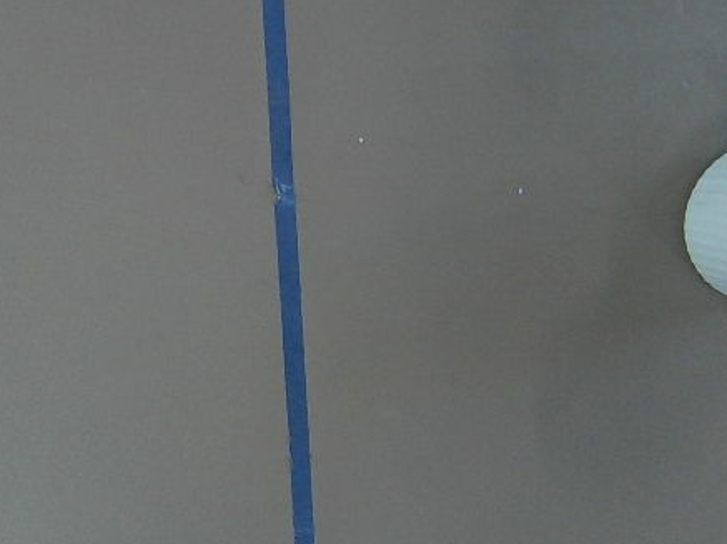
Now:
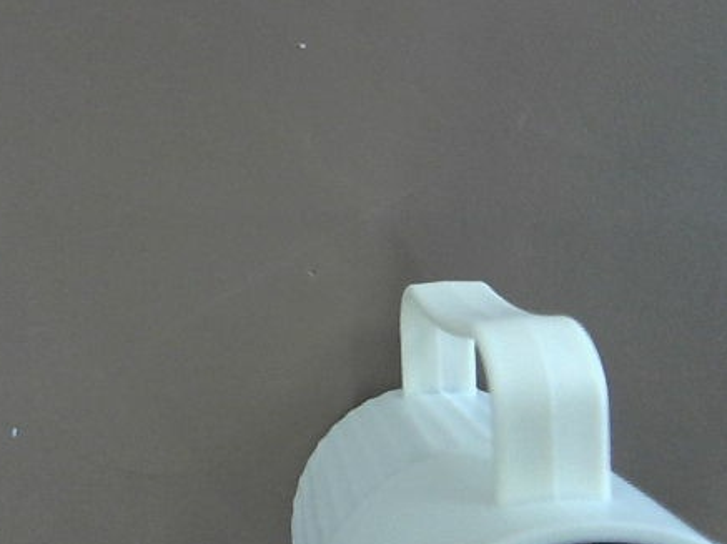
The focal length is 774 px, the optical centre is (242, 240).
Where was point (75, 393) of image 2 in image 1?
[555, 165]
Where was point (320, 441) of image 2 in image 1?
[695, 180]
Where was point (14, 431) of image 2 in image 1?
[520, 190]
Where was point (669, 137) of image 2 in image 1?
out of view
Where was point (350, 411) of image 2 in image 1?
[711, 161]
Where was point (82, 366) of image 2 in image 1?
[558, 149]
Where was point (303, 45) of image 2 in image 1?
out of view
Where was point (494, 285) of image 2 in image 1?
out of view
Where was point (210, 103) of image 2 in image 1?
out of view
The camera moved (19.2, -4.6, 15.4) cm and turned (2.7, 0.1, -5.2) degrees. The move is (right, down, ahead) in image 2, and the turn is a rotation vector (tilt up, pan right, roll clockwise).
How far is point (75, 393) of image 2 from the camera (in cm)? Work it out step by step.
In image 1: (555, 165)
Lens distortion: small
With the camera's turn undone = (555, 165) rotated by (-2.7, -0.1, 5.2) degrees = (556, 230)
Parallax in x = 556 − 75 = 481 px
Pixels from centre = 556 − 242 = 314 px
Depth = (focal length × move right − pixels from centre × move ahead) / parallax = (774 × 19.2 − 314 × 15.4) / 481 = (14860.8 − 4835.6) / 481 = 10025.2 / 481 = 20.8 cm
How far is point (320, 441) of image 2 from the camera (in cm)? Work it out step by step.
In image 1: (695, 180)
Lens distortion: small
With the camera's turn undone = (695, 180) rotated by (-2.7, -0.1, 5.2) degrees = (695, 258)
Parallax in x = 695 − 320 = 375 px
Pixels from centre = 695 − 242 = 453 px
Depth = (focal length × move right − pixels from centre × move ahead) / parallax = (774 × 19.2 − 453 × 15.4) / 375 = (14860.8 − 6976.2) / 375 = 7884.6 / 375 = 21.0 cm
